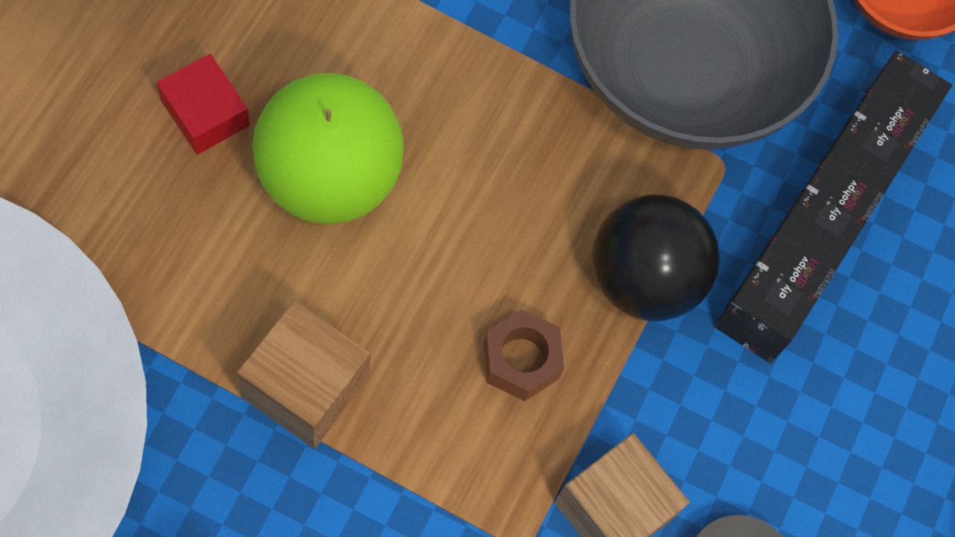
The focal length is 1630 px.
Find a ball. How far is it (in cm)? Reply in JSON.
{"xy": [655, 257], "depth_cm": 82.1}
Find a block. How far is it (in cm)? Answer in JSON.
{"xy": [204, 104], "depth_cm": 87.4}
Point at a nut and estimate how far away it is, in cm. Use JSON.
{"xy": [533, 333], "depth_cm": 85.6}
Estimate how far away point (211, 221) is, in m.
0.876
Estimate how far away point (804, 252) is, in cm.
85.4
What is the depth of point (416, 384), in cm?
85.5
